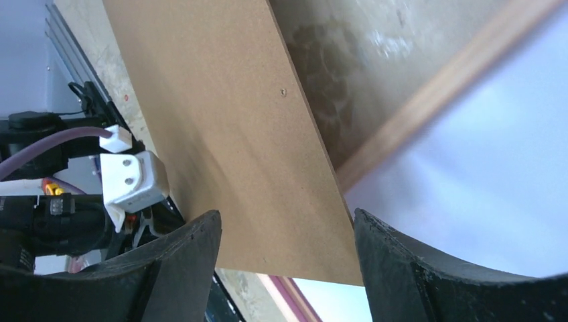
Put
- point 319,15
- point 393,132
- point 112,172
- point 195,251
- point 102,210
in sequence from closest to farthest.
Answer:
point 195,251
point 393,132
point 319,15
point 112,172
point 102,210

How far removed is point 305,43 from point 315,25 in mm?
14

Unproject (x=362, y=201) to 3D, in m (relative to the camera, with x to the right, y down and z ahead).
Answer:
(0.055, 0.028, 0.220)

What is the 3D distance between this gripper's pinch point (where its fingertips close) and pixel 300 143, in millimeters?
45

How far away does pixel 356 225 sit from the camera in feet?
0.460

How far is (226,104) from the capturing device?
218 millimetres

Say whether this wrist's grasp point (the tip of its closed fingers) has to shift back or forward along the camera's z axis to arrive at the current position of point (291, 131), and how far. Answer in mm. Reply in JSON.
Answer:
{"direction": "forward", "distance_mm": 26}

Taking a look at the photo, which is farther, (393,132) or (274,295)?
(274,295)

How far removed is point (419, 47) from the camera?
175mm

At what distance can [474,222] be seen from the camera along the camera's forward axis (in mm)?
176

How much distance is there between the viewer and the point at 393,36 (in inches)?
7.21

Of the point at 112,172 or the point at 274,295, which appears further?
the point at 274,295

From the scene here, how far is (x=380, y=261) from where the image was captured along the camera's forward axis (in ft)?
0.339

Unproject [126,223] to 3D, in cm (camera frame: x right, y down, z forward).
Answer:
(-15.0, 5.3, 26.6)

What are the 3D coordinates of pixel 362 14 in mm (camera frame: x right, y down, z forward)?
(49, -100, 192)

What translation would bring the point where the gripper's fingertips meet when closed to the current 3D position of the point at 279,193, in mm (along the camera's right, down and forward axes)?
(-5, -7, 47)

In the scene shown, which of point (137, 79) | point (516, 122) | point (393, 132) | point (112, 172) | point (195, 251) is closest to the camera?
point (195, 251)

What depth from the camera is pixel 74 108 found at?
1.896 feet

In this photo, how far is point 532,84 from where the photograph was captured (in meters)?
0.146

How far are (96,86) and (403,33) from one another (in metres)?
0.506

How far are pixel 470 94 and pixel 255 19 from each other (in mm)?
131

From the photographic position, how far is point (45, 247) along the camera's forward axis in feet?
0.823

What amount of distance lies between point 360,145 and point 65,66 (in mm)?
618

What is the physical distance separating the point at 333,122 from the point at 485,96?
99mm

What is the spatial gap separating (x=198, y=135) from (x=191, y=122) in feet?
0.049

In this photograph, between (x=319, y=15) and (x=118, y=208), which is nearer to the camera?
(x=319, y=15)

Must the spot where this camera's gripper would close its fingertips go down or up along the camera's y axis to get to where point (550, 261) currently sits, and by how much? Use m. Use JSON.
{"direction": "down", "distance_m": 0.026}
